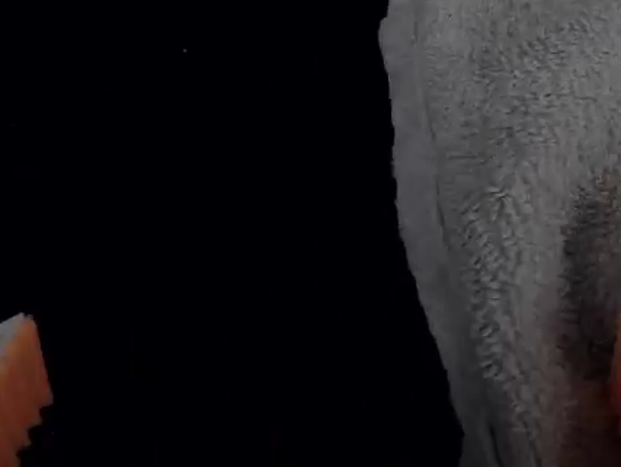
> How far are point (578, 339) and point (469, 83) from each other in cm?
Roughly 5.0 centimetres.
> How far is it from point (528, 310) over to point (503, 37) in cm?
Estimated: 5.2 centimetres.
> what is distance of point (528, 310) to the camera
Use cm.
12.8 centimetres or so.
